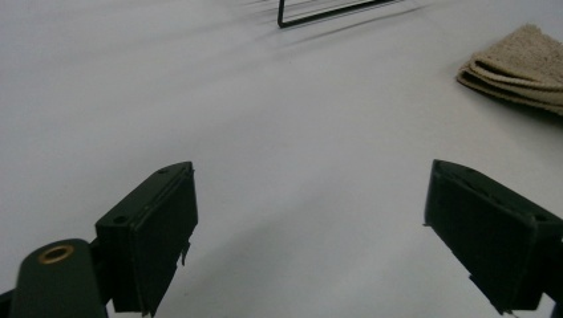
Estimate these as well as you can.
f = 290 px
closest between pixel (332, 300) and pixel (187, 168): Pixel (187, 168)
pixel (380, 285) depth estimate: 136mm
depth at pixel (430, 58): 265mm
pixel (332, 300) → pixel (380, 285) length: 25mm
